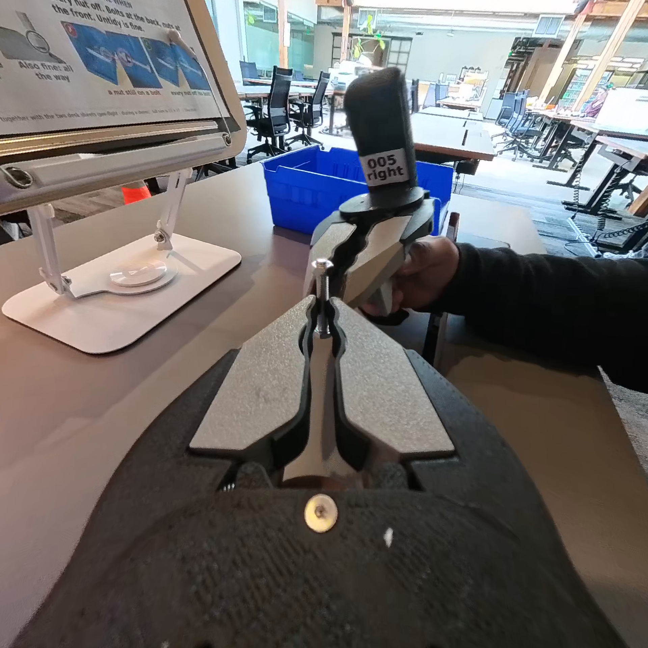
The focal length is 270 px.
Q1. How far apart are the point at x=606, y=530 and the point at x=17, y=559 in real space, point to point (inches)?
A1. 14.1 inches.

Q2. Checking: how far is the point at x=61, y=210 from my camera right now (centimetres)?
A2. 226.5 centimetres.

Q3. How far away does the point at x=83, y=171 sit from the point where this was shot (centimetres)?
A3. 18.5 centimetres.

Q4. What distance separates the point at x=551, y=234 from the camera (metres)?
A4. 2.603 metres.

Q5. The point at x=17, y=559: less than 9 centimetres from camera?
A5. No.

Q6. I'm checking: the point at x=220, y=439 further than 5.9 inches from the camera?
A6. No.

